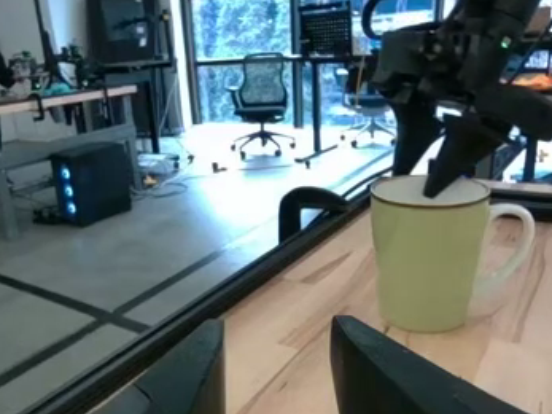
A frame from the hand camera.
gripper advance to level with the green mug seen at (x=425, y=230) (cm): 28.5
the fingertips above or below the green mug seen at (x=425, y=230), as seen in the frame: below
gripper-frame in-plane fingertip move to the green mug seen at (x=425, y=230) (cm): right 14.2 / down 6.6
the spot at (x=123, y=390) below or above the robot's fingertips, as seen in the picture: below
